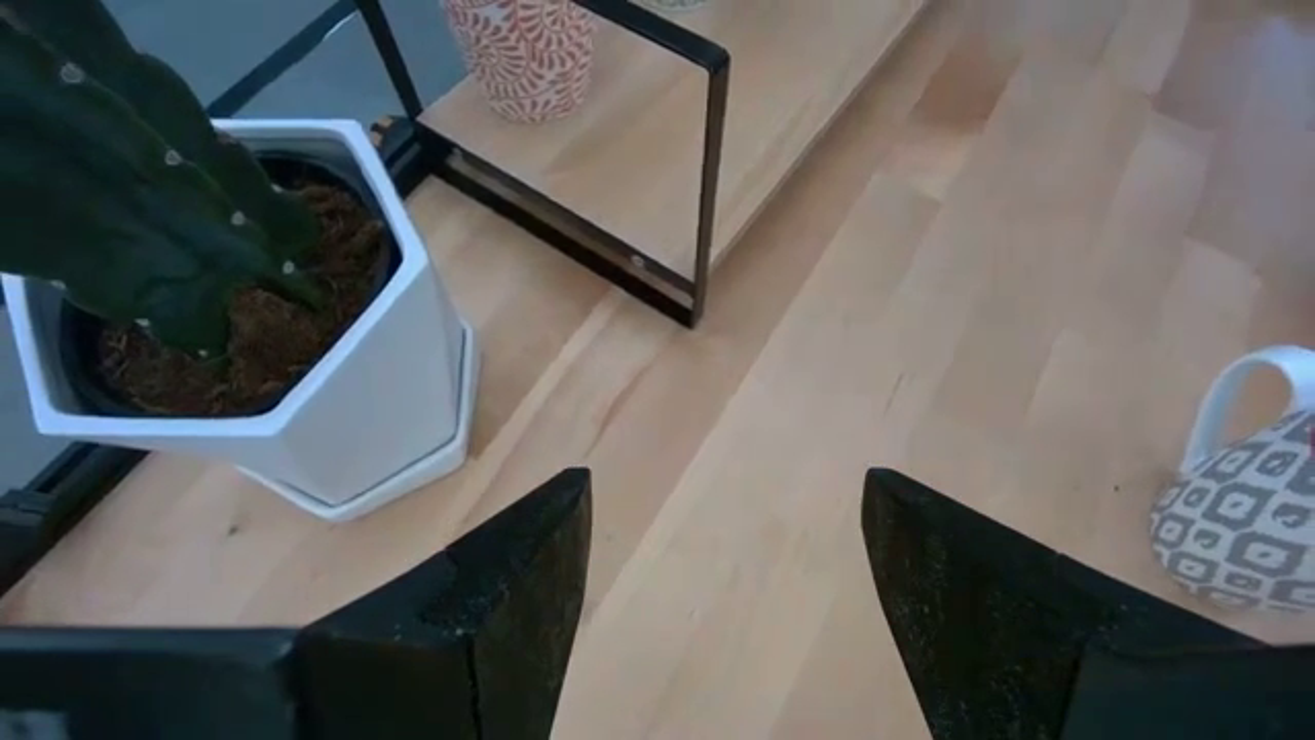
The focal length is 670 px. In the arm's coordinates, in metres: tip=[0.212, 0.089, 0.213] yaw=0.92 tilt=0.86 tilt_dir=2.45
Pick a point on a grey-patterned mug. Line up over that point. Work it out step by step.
Grey-patterned mug: pixel (1235, 512)
Spot straight below the gripper: (668, 655)
Gap right in the picture ≈ 0.234 m
Gap up in the picture ≈ 0.045 m
Picture right, in the arm's axes = (cos(yaw), sin(yaw)) = (cos(0.92), sin(0.92)) = (0.606, 0.796)
Picture up, in the arm's axes = (-sin(yaw), cos(yaw)) = (-0.796, 0.606)
Move = gap right × picture right + gap up × picture up = 0.234 × (0.606, 0.796) + 0.045 × (-0.796, 0.606) = (0.106, 0.214) m
Goal = tip + move = (0.212, 0.089) + (0.106, 0.214) = (0.318, 0.303) m
Length of the move = √(0.106² + 0.214²) = 0.239 m
Already lined up (within 0.02 m)? 0.239 ≥ 0.02, so no
